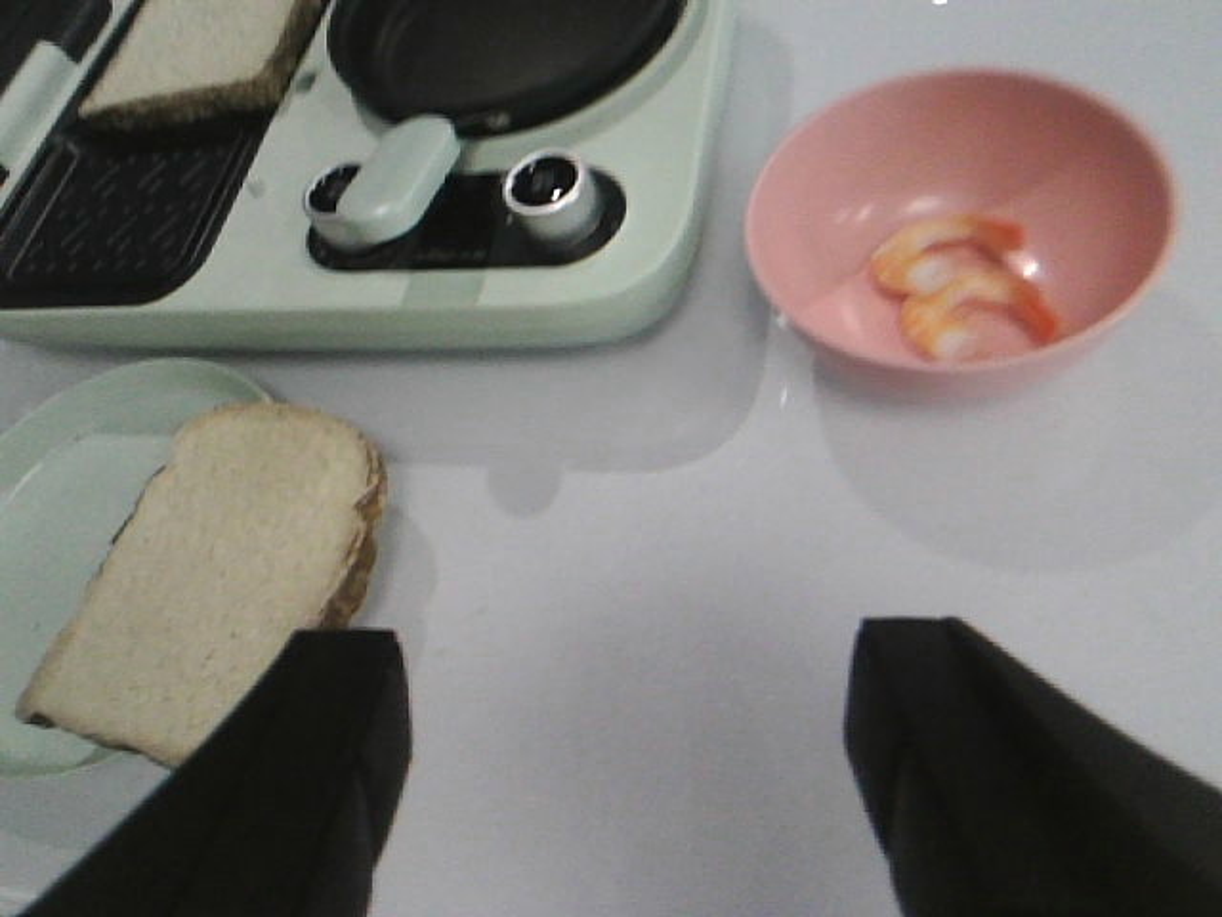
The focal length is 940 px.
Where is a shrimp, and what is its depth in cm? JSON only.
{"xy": [905, 266], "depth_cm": 34.4}
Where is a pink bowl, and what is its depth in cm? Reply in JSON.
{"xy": [1020, 148], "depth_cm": 33.5}
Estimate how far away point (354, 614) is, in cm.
33.5
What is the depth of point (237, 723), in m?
0.092
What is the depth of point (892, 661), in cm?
10.8
